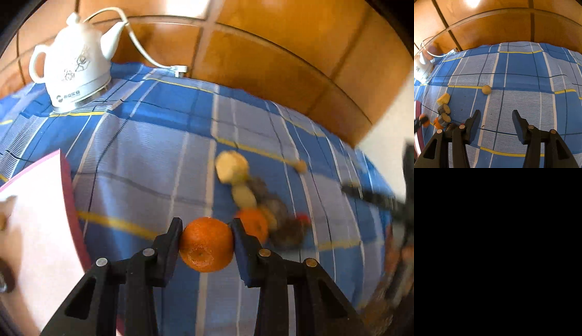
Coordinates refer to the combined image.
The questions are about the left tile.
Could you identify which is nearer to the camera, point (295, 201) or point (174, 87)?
point (295, 201)

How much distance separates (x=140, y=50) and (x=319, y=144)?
49.3cm

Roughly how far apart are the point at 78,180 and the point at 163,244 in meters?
0.147

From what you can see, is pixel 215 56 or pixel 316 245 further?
pixel 215 56

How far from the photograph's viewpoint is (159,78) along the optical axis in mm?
302

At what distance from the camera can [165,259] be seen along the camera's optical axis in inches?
2.74

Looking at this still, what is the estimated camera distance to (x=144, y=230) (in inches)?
5.24

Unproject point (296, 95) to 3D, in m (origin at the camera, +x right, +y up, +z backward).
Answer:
(0.274, 0.256, -0.372)

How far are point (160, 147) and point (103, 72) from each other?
0.216 metres

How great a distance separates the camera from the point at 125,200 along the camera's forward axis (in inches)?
5.47

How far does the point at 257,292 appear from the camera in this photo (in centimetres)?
13.4

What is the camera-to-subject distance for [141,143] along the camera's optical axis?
7.59 inches

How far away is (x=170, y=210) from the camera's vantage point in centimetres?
16.1

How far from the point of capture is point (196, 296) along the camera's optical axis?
0.120m

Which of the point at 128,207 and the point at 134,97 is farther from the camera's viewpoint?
the point at 134,97

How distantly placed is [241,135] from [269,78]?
247mm

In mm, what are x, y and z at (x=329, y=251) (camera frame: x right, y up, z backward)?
(200, -116, -180)

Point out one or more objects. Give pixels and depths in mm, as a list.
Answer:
- blue checked worktop (160, 160): 190 mm
- orange (206, 244): 85 mm
